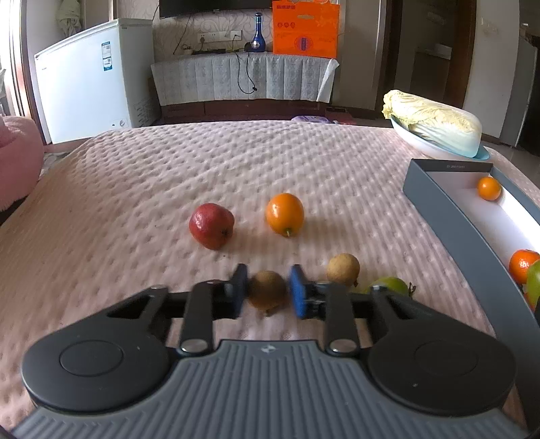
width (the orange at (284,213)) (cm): 3.1
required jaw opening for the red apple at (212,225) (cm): 3.4
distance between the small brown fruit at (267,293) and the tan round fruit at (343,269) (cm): 5.4
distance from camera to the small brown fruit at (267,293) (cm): 14.0
